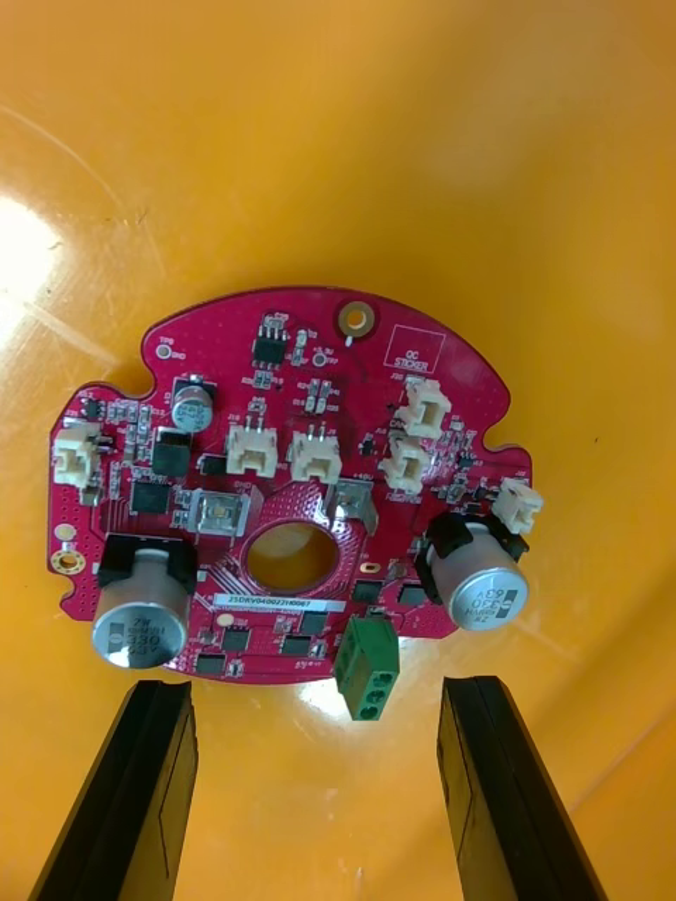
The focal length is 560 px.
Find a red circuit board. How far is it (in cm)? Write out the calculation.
Position in the image: (365, 392)
Edge pixels: (49, 485), (499, 485)
Apparent span = 499 - 49 = 450 px
True span ≈ 8.5 cm
Distance = focal length · true span / apparent span = 560 · 8.5 / 450 = 10.6 cm
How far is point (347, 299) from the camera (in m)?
0.089
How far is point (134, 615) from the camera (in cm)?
9.1
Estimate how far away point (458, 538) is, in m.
0.106
